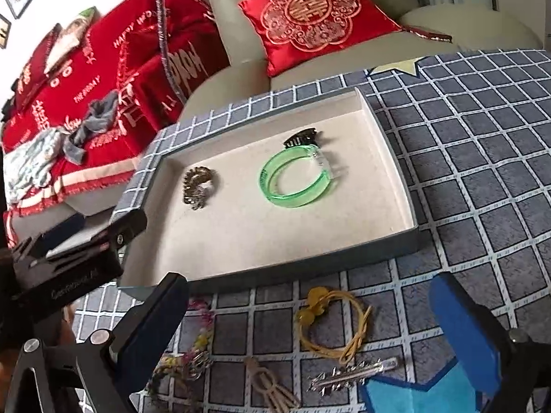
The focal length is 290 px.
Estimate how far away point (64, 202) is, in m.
1.163
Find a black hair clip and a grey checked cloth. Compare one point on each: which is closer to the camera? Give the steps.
Black hair clip: at (300, 138), depth ≈ 31.5 cm
Grey checked cloth: at (547, 179), depth ≈ 19.9 cm
Comparison: 19.9 < 31.5
Closer to the camera: grey checked cloth
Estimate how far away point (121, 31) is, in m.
1.122
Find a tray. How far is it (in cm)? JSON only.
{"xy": [410, 237], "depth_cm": 19.0}
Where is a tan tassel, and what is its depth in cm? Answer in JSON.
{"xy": [271, 388], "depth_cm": 16.9}
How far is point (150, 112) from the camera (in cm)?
80.0
